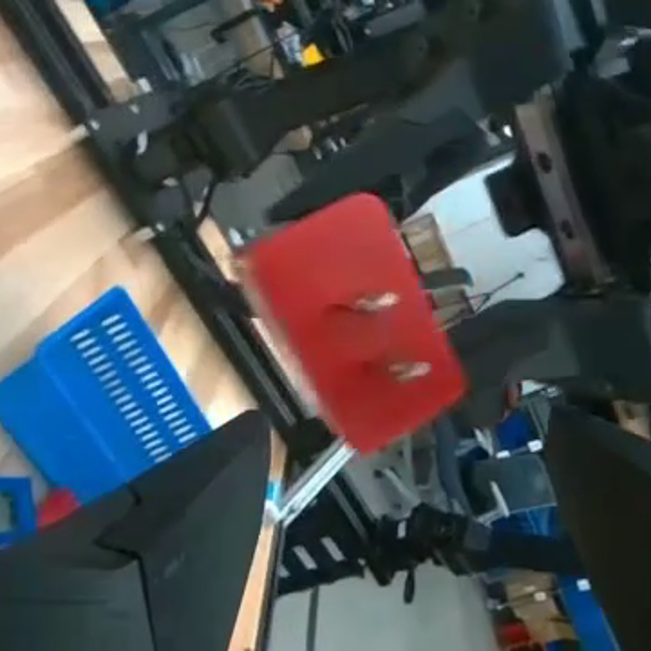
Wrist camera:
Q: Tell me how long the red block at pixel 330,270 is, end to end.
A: Looks like 48 mm.
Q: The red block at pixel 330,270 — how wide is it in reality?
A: My estimate is 29 mm.
